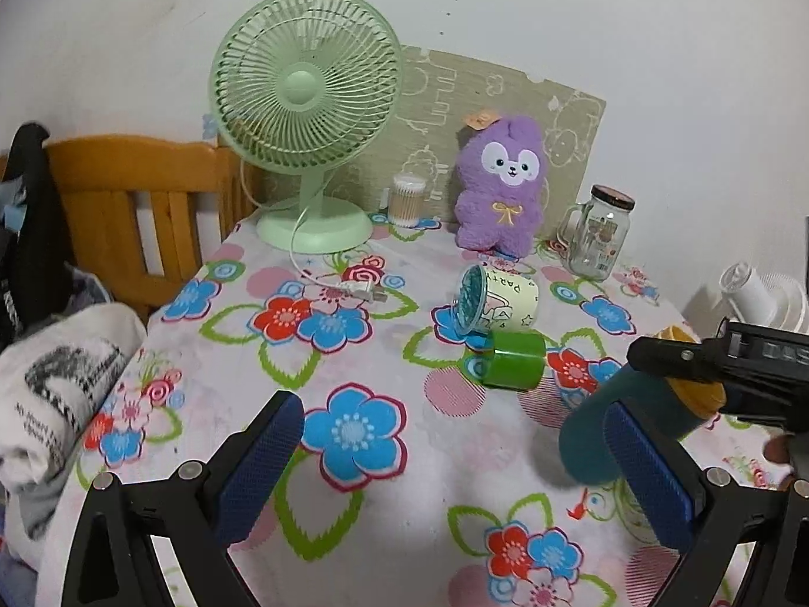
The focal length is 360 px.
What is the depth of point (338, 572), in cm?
15.5
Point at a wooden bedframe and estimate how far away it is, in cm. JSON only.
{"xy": [155, 160], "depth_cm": 44.5}
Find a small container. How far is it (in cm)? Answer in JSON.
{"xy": [593, 247], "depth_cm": 52.4}
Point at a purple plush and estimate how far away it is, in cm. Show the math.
Position in the image: (501, 165)
Endpoints: (463, 184), (541, 187)
Apparent size = √((541 - 463)² + (187 - 184)²) = 78 px
Real size ≈ 12.0 cm
Distance = focal length · real size / apparent size = 360 · 12.0 / 78 = 55.4 cm
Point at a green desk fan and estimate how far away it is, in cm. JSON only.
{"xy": [306, 77], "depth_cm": 29.2}
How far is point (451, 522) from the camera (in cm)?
20.1
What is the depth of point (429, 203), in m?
0.612
